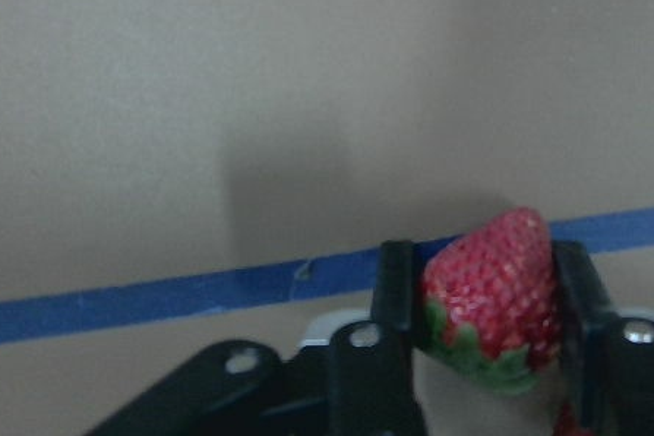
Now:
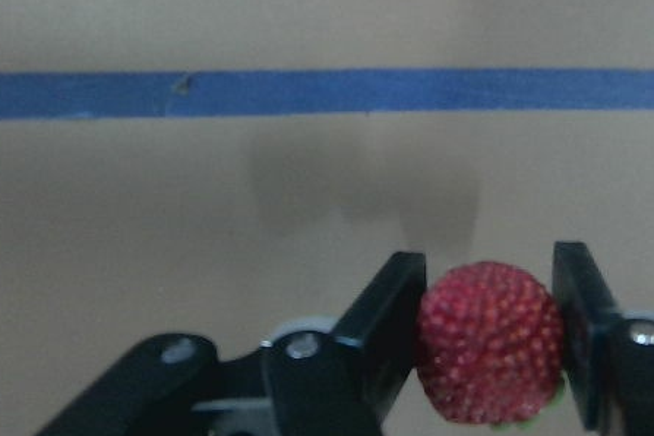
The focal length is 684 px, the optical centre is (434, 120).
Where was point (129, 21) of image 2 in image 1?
[252, 221]
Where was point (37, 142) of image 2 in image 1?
[175, 339]
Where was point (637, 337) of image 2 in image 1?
on the gripper
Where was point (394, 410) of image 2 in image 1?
on the gripper
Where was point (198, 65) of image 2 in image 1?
[316, 251]
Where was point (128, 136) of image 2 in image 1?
[257, 323]
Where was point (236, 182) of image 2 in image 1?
hidden
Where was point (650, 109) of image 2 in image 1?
out of view
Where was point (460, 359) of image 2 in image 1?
moved
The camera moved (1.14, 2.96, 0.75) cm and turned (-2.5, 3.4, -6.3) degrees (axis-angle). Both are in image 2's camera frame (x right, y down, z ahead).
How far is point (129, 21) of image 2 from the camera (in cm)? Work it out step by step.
Same point in image 1: (252, 221)
Lens distortion: small
With the camera's turn undone = (252, 221) rotated by (2.5, -3.4, 6.3) degrees = (200, 169)
Disparity in y = 169 - 21 = 148 px
Pixels from centre = 169 - 120 = 49 px
Depth = (focal length * move down - pixels from centre * move ahead) / disparity = (684 * 2.96 - 49 * 0.75) / 148 = (2024.64 - 36.75) / 148 = 1987.89 / 148 = 13.4 cm
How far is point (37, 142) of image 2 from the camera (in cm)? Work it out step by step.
Same point in image 1: (175, 339)
Lens distortion: small
With the camera's turn undone = (175, 339) rotated by (2.5, -3.4, 6.3) degrees = (110, 280)
Disparity in y = 280 - 142 = 138 px
Pixels from centre = 280 - 120 = 160 px
Depth = (focal length * move down - pixels from centre * move ahead) / disparity = (684 * 2.96 - 160 * 0.75) / 138 = (2024.64 - 120) / 138 = 1904.64 / 138 = 13.8 cm
